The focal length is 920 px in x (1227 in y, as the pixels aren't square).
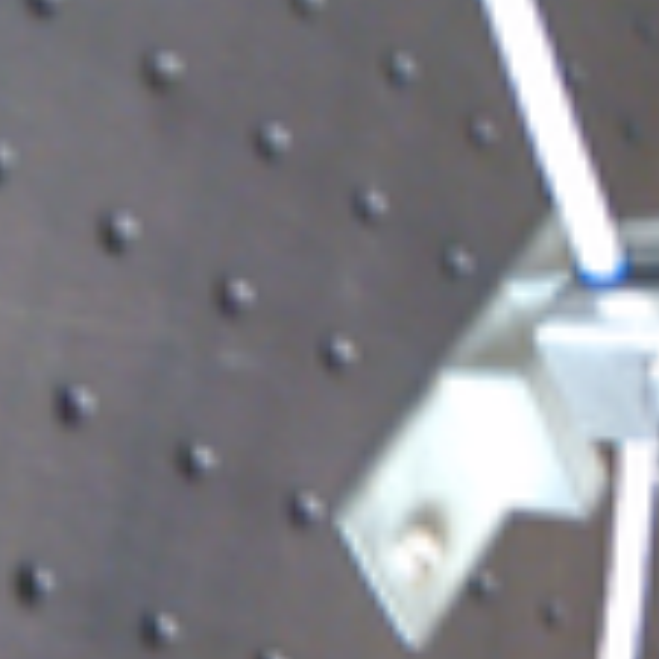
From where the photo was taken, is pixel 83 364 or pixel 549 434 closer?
pixel 83 364

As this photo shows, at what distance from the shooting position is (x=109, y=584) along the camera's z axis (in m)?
0.163

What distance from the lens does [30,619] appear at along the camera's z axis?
0.155 m

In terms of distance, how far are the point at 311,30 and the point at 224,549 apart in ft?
0.267

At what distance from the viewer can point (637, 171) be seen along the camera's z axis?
242mm

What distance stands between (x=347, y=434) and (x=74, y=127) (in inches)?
2.85

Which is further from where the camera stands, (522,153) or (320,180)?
(522,153)

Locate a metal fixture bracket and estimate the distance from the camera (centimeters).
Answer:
(487,461), 20.4 centimeters

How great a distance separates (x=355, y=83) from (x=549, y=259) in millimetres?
58

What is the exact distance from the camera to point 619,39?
240 millimetres

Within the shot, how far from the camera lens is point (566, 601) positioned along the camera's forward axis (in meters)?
0.223

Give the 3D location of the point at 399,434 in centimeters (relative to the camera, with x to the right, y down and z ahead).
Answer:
(1.5, 1.7, 19.6)

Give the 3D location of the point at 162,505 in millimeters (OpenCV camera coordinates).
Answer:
(-31, 24, 169)

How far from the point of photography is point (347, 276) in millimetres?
192

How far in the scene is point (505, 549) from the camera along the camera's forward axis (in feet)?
0.697

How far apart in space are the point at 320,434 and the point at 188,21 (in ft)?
0.220

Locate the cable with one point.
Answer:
(496,4)

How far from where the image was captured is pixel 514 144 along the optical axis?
21.8 centimetres

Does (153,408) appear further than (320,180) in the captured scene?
No
